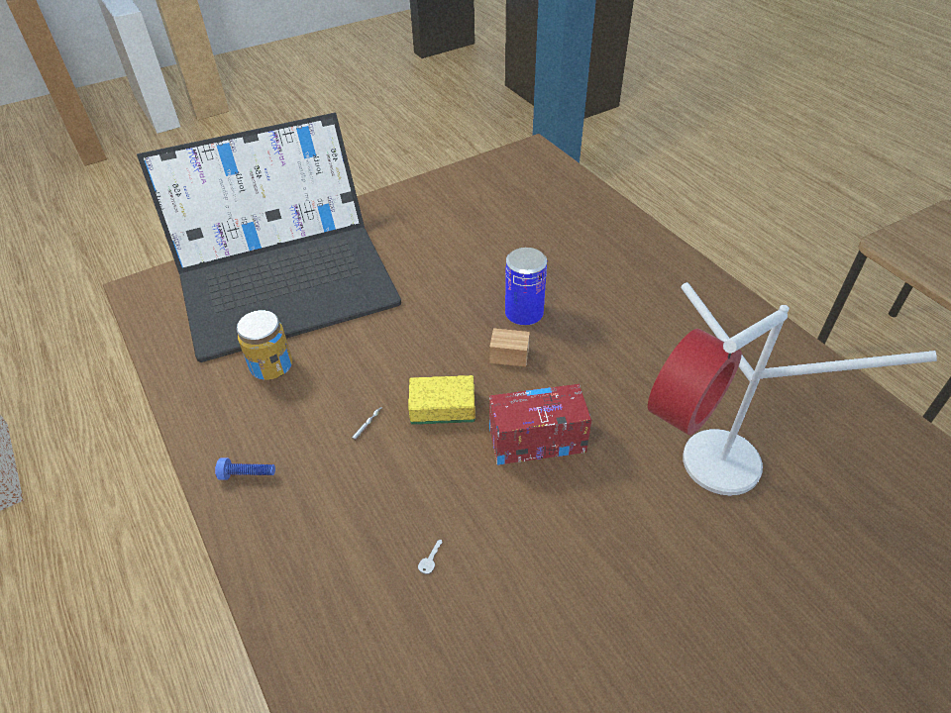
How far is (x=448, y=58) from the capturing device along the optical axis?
3887 millimetres

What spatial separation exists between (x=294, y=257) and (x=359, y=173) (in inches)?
74.78

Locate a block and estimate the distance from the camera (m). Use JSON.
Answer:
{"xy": [509, 347], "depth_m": 1.125}

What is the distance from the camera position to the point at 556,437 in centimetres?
98.9

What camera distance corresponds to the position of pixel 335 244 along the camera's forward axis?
1.35m

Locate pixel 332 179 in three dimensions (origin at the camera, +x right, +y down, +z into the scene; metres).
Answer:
(-0.271, -0.335, 1.345)

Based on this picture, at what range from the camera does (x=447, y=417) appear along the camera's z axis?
3.476ft

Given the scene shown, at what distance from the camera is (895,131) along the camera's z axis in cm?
328.4

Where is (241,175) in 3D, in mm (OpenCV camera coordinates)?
(-425, -328, 1290)

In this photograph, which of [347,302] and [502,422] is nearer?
[502,422]

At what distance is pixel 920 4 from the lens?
428.4 cm

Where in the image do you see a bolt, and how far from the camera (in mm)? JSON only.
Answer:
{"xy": [242, 468], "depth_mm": 996}

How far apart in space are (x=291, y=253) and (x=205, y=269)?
0.16m

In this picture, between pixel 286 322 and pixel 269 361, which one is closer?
pixel 269 361

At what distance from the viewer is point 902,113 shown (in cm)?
339.4

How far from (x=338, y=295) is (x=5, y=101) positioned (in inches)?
133.78

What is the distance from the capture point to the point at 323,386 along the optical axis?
112.5 centimetres

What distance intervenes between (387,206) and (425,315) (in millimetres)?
340
